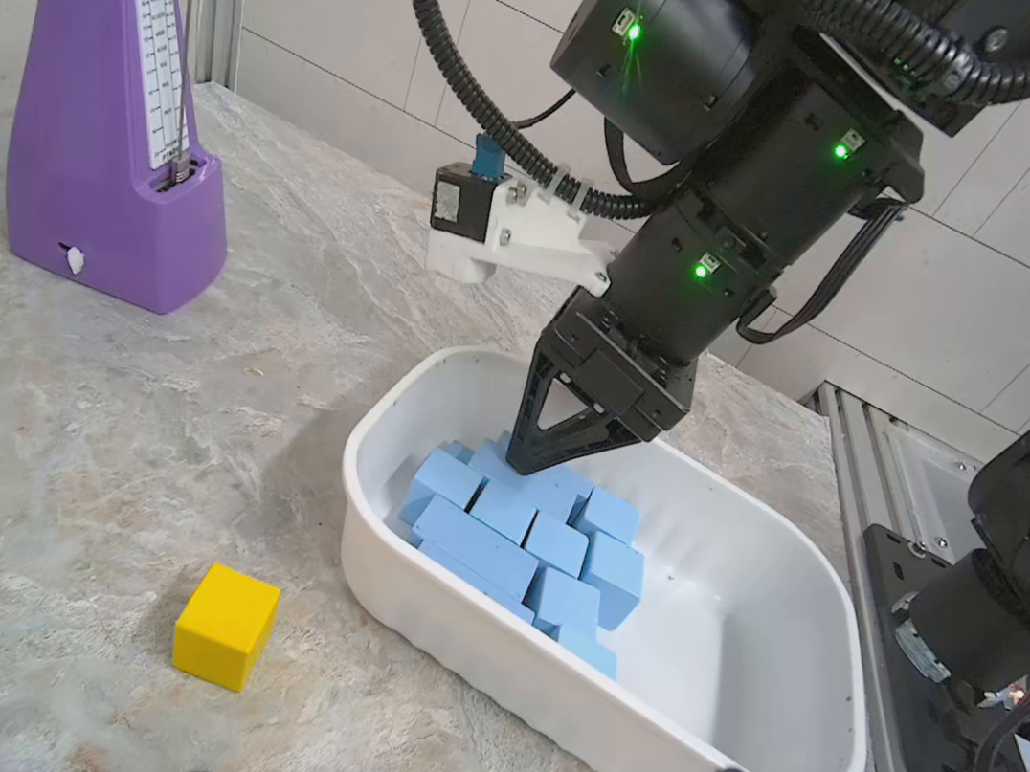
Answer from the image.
[request] In this gripper camera view, is the yellow cube at 226,625 too wide to fit between fingers that open to 2 inches? Return a boolean.
[reply] False
[request] Assuming the camera doesn't move, which way should the yellow cube at 226,625 be pushed sideways so it sits in the horizontal centre of the image?
[reply] Right.
